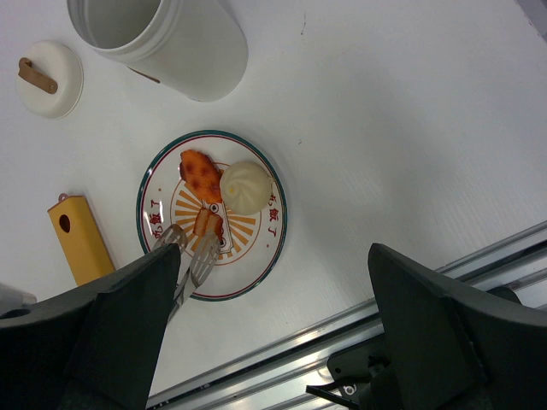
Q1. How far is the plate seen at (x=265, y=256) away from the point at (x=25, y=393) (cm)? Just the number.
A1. 31.8

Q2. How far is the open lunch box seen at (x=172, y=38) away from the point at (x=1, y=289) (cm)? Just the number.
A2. 21.8

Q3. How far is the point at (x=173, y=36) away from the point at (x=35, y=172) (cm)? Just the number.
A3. 37.4

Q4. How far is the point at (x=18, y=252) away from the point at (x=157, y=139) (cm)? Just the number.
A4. 31.0

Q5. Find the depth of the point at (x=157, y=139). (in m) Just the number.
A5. 0.434

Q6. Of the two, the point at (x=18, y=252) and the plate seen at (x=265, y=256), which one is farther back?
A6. point at (x=18, y=252)

